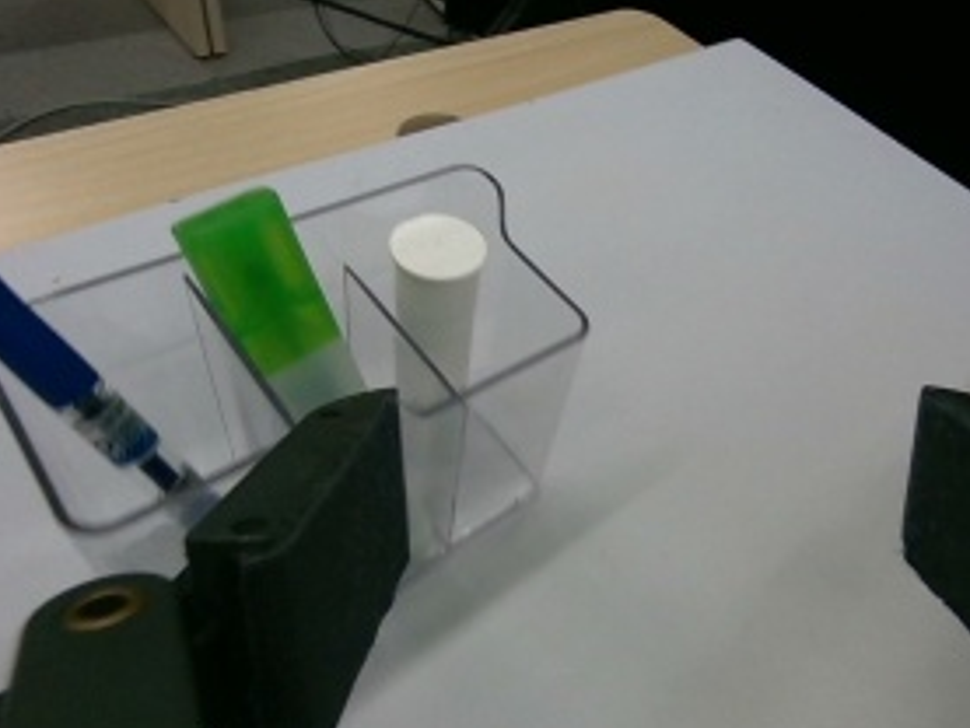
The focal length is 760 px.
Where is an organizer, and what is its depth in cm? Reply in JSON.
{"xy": [138, 320], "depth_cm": 17.4}
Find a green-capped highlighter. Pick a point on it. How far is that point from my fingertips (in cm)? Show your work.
Where the fingertips would meet: at (663, 432), depth ≈ 11.4 cm
Green-capped highlighter: at (236, 239), depth ≈ 16.5 cm
Forward = object depth - fingertip depth = 16.5 - 11.4 = 5.1 cm
Right of the fingertips ≈ -8.9 cm
Down from the fingertips ≈ -3.9 cm
Distance = sqrt(forward^2 + right^2 + down^2) = sqrt(5.1^2 + (-8.9)^2 + (-3.9)^2) = 11.0 cm
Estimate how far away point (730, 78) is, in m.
0.503
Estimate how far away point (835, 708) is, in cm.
24.5
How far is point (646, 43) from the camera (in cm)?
55.7
